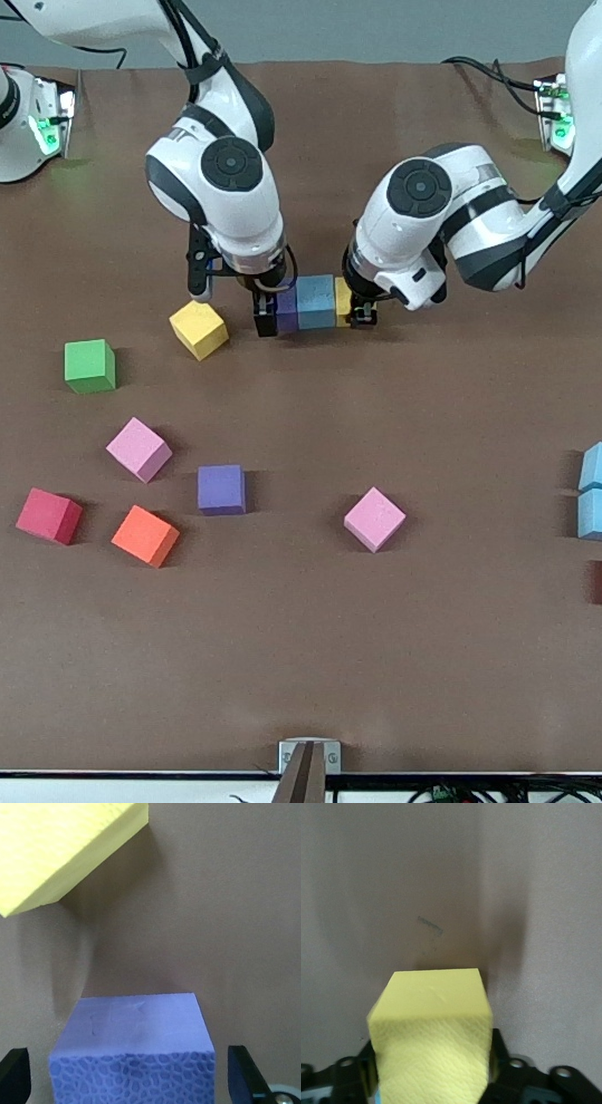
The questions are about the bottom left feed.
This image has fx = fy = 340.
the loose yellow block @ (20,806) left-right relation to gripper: Left.
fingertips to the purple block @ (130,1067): 4.9 cm.
